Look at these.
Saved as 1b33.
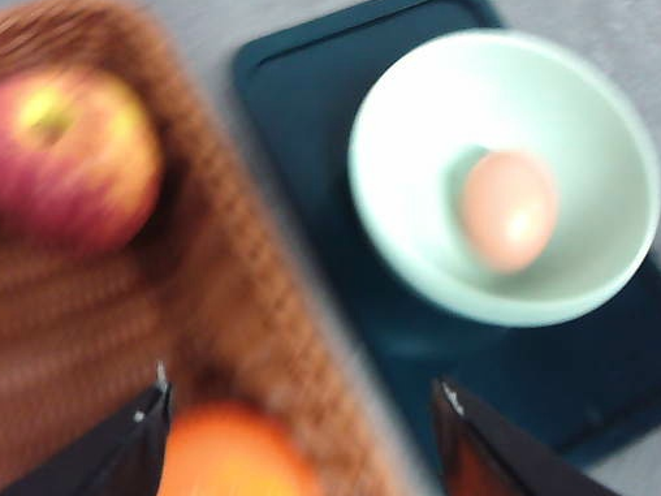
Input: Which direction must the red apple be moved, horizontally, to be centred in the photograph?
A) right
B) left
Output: A
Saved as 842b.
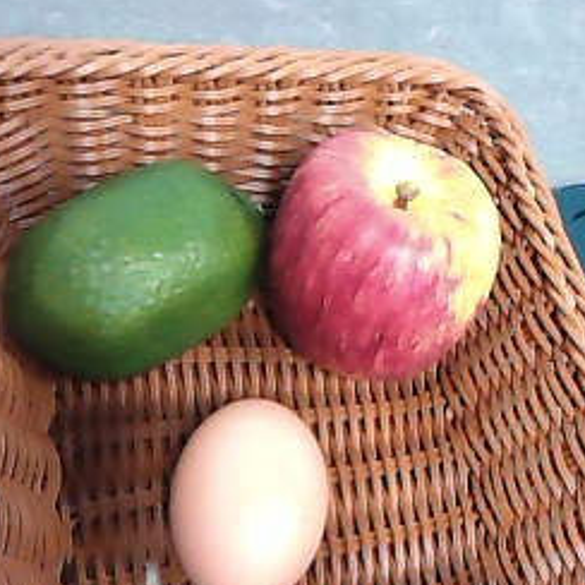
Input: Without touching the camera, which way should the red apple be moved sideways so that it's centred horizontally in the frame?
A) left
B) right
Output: A
